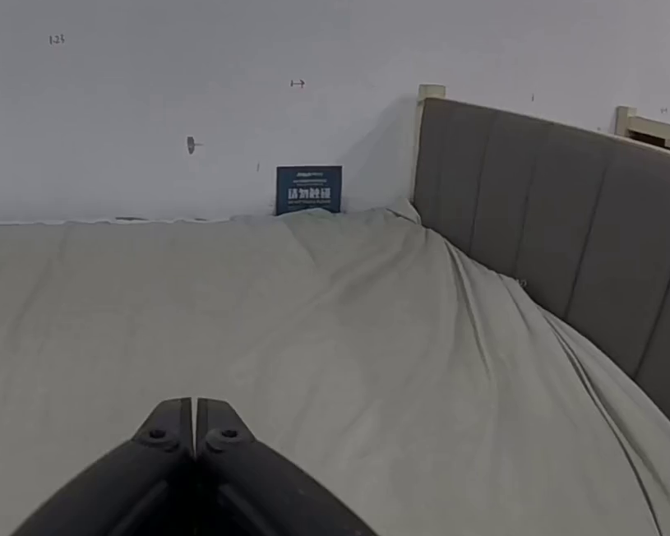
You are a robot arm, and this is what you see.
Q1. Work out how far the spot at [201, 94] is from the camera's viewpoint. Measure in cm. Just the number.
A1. 106.0

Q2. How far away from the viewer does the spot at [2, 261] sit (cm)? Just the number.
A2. 75.1

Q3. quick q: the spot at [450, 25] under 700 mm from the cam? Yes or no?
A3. No

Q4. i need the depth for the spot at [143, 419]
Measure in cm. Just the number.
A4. 47.0

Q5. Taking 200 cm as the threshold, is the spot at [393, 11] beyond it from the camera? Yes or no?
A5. No

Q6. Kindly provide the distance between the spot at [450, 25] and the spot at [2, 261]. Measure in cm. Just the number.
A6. 125.2

